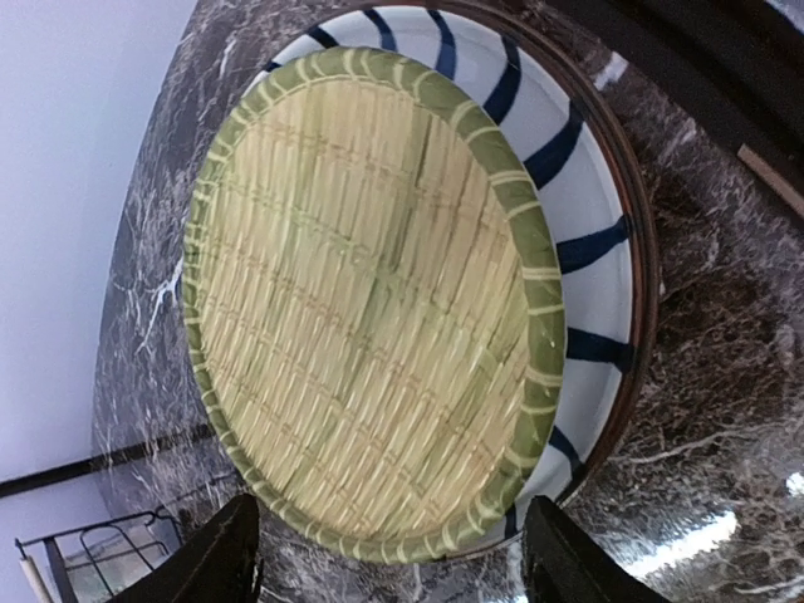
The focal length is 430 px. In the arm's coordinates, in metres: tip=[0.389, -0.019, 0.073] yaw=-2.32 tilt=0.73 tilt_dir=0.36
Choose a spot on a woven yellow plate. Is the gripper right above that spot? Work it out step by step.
Woven yellow plate: at (363, 302)
Going straight down, the gripper lands at: (449, 476)
Gap right in the image ≈ -0.038 m
Gap up in the image ≈ 0.045 m
Image right, in the arm's axes = (cos(yaw), sin(yaw)) = (cos(-2.32), sin(-2.32)) = (-0.681, -0.732)
Image up, in the arm's axes = (-sin(yaw), cos(yaw)) = (0.732, -0.681)
Move = gap right × image right + gap up × image up = -0.038 × (-0.681, -0.732) + 0.045 × (0.732, -0.681) = (0.059, -0.003) m
Goal = tip + move = (0.389, -0.019) + (0.059, -0.003) = (0.448, -0.022) m
Distance to move = √(0.059² + (-0.003)²) = 0.059 m
Lined up (within 0.02 m)? 0.059 ≥ 0.02, so no
